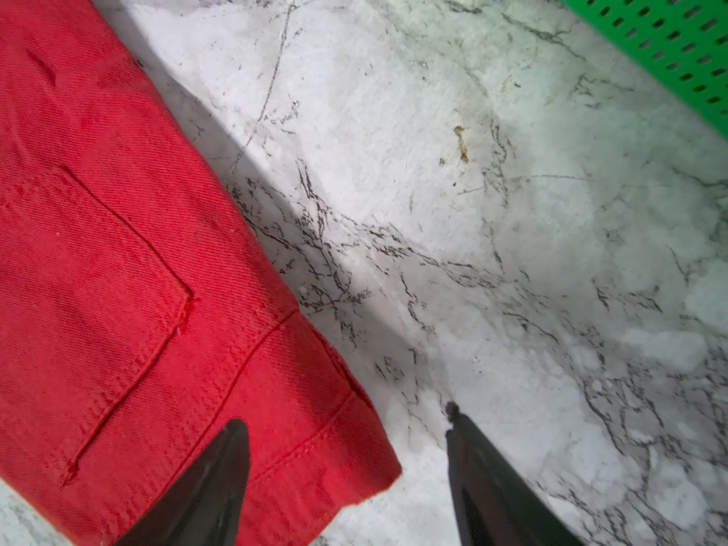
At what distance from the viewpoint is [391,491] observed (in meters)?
0.168

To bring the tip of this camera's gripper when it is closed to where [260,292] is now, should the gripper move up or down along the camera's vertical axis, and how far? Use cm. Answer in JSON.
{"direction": "up", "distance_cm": 4.0}

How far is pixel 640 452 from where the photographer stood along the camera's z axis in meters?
0.165

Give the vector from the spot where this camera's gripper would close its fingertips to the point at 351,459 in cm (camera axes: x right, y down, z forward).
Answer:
(0.0, 2.3, 3.1)

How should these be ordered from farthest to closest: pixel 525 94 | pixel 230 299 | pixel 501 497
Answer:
pixel 525 94 → pixel 230 299 → pixel 501 497

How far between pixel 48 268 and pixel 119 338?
51 mm

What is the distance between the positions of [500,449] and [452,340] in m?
0.058

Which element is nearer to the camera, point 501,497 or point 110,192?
point 501,497

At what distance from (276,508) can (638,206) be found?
0.740ft

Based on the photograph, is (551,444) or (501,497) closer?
(501,497)

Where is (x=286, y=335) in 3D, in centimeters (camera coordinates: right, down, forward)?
(-3.4, 2.5, 13.0)

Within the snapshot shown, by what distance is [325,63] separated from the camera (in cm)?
16.3

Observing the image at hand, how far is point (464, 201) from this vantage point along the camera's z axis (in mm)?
164

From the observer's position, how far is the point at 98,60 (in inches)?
5.76

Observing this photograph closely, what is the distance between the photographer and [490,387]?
0.544 feet

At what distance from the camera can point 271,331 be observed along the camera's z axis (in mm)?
130

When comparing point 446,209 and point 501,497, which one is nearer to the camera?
point 501,497

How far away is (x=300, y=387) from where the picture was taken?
0.423ft

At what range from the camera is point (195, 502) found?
6.2cm

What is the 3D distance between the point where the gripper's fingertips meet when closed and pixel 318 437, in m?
0.039

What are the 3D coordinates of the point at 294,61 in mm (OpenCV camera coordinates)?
(-39, -109, 164)

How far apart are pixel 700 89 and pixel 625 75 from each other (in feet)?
0.104

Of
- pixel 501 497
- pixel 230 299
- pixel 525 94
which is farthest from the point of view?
pixel 525 94

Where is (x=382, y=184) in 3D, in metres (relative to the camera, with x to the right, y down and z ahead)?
(0.009, -0.044, 0.164)

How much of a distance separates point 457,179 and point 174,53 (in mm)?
171

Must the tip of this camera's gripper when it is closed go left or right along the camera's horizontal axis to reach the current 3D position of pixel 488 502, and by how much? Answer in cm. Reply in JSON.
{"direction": "right", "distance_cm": 3.4}

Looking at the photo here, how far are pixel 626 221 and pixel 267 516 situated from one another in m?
0.225
